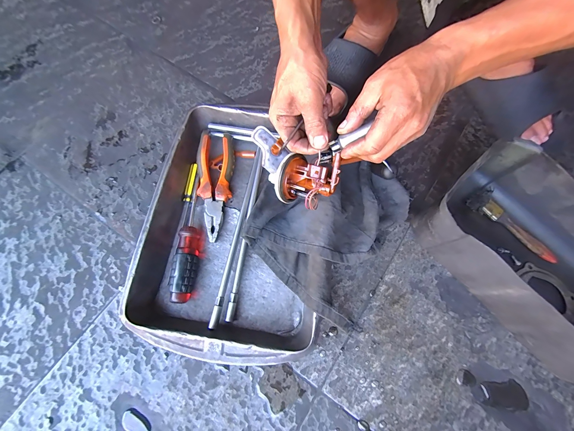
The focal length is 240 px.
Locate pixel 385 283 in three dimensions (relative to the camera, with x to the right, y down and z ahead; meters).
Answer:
(0.145, 0.101, 0.357)

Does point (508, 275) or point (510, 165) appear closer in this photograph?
point (508, 275)

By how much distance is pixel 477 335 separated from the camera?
336 mm

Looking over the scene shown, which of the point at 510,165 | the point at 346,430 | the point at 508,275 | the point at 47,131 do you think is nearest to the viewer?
the point at 508,275

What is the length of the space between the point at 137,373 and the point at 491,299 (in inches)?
18.22

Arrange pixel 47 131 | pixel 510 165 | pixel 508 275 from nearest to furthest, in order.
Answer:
pixel 508 275, pixel 510 165, pixel 47 131

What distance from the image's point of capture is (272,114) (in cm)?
29.6

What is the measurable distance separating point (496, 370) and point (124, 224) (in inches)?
22.28

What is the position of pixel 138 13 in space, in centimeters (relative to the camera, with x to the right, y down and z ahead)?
(-31.4, -42.7, 51.3)

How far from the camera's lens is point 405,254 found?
1.217 feet

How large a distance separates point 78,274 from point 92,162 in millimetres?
180

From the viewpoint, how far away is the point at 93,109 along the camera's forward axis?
0.431 m

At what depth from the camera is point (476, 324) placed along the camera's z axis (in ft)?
1.116

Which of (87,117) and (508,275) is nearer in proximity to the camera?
(508,275)

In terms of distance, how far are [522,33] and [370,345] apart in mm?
374

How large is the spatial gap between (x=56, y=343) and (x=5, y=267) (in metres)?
0.140

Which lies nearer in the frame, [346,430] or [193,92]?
[346,430]

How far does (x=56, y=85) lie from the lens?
1.473 feet

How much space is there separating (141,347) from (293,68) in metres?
0.395

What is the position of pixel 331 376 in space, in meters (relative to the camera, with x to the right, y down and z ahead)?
(0.058, 0.212, 0.319)

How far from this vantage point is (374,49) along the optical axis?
415 mm

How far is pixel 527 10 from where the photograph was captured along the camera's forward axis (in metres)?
0.214

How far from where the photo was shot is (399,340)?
0.333 metres
